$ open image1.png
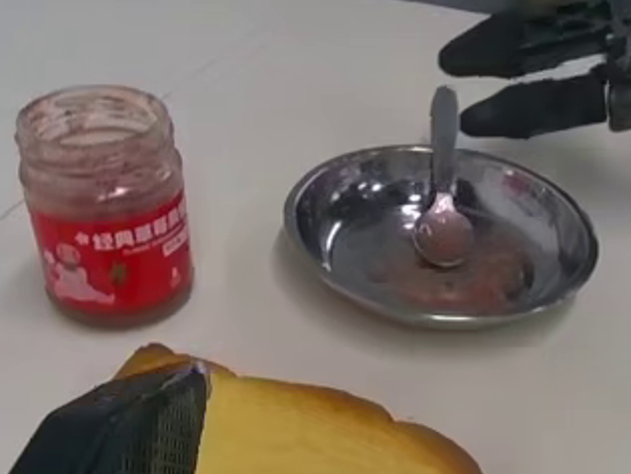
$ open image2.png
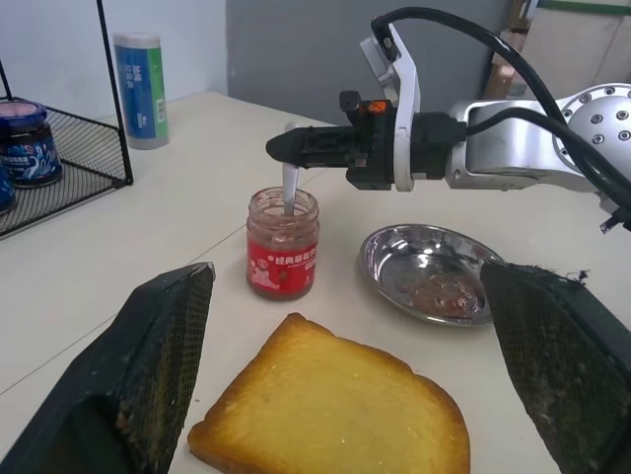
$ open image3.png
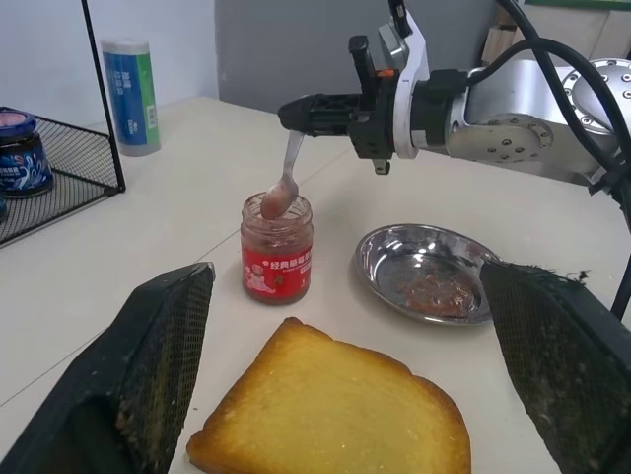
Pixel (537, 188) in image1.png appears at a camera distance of 37.8 cm.
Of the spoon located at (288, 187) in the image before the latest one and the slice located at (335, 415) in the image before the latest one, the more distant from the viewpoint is the spoon.
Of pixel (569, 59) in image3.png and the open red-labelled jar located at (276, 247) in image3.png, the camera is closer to pixel (569, 59) in image3.png.
